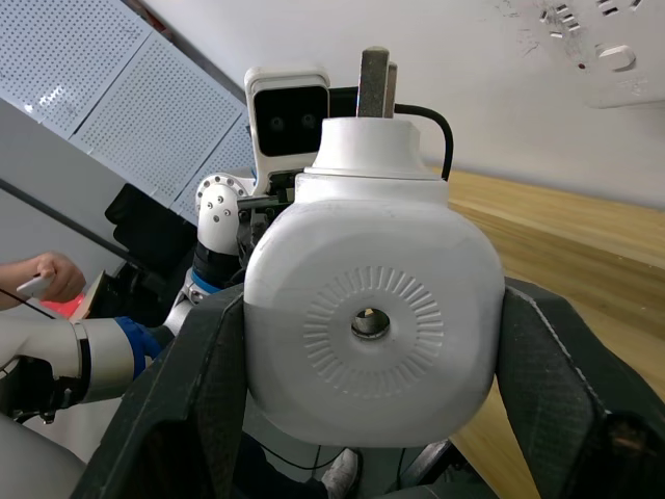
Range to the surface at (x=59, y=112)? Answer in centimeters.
It's roughly 130.5 centimeters from the lens.
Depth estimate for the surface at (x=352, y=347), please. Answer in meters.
I'd estimate 0.089 meters.
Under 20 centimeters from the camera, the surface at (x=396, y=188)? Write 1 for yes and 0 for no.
1
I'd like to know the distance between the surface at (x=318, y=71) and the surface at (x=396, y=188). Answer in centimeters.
About 15.7 centimeters apart.
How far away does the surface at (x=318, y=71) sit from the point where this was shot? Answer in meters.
Close to 0.221 meters.
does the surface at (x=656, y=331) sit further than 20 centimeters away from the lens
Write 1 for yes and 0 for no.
1
